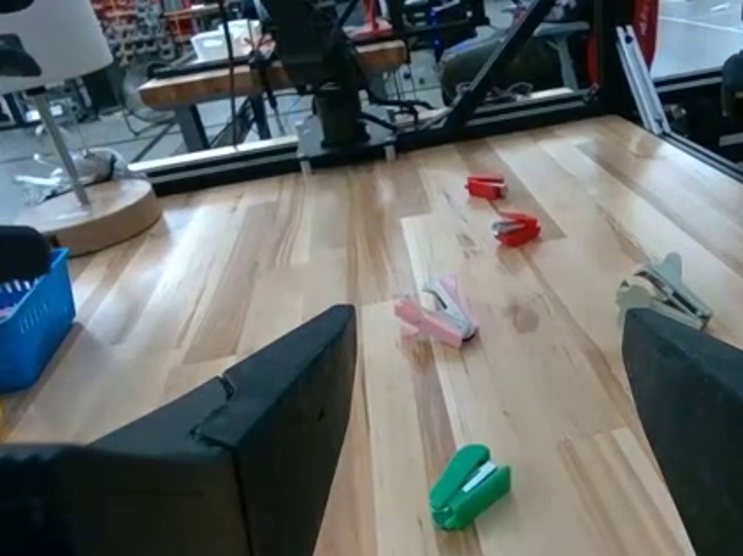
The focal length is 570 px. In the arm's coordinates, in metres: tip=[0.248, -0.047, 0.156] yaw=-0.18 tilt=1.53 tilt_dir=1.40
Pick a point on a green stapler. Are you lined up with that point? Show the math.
Green stapler: at (469, 484)
Going straight down, the gripper lands: below the image
Gap right in the image ≈ -0.019 m
Gap up in the image ≈ 0.106 m
Image right, in the arm's axes = (cos(yaw), sin(yaw)) = (cos(-0.18), sin(-0.18)) = (0.984, -0.179)
Image up, in the arm's axes = (-sin(yaw), cos(yaw)) = (0.179, 0.984)
Move = gap right * image right + gap up * image up = -0.019 * (0.984, -0.179) + 0.106 * (0.179, 0.984) = (0.000, 0.108) m
Target = tip + move = (0.248, -0.047) + (0.000, 0.108) = (0.248, 0.061) m
Length of the move = sqrt(0.000^2 + 0.108^2) = 0.108 m
Lined up (within 0.02 m)? 0.108 >= 0.02, so no
